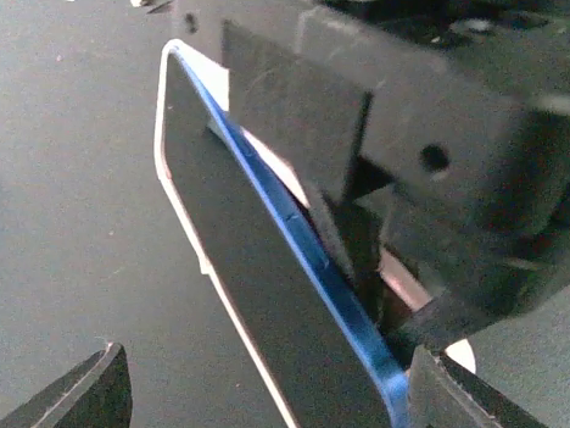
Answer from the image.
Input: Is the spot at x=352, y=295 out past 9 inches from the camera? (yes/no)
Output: no
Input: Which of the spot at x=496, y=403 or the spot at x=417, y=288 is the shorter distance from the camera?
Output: the spot at x=496, y=403
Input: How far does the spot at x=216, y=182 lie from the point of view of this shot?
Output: 6.4 inches
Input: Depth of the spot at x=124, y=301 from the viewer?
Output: 8.9 inches
